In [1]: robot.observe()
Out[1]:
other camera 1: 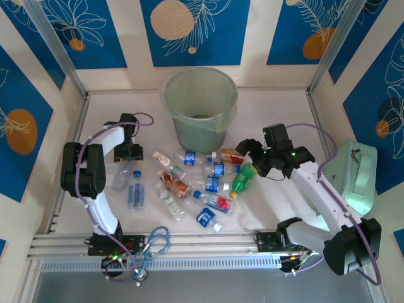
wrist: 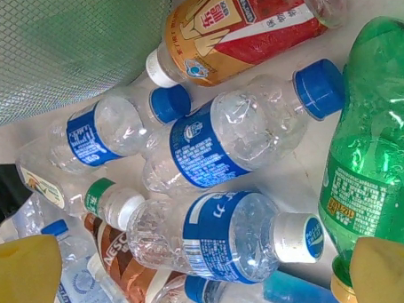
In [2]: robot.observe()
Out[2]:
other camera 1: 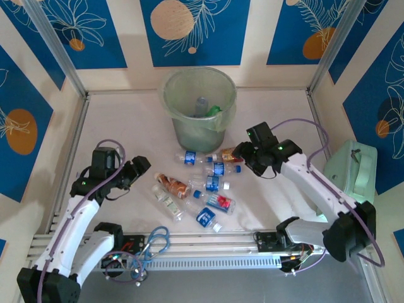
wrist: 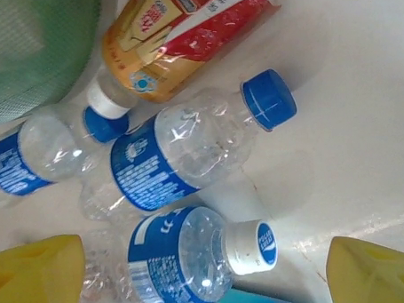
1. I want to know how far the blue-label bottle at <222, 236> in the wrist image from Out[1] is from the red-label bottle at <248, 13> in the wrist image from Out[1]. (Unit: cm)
13.8
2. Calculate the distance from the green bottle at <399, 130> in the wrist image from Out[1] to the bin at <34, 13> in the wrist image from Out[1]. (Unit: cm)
18.4
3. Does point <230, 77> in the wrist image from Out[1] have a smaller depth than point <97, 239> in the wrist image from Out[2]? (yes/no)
yes
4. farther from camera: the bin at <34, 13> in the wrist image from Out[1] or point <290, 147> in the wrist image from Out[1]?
point <290, 147> in the wrist image from Out[1]
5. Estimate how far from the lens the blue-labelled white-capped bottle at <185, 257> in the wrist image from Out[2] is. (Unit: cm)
21.2
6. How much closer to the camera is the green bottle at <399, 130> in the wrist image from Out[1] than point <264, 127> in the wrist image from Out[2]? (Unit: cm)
4.0
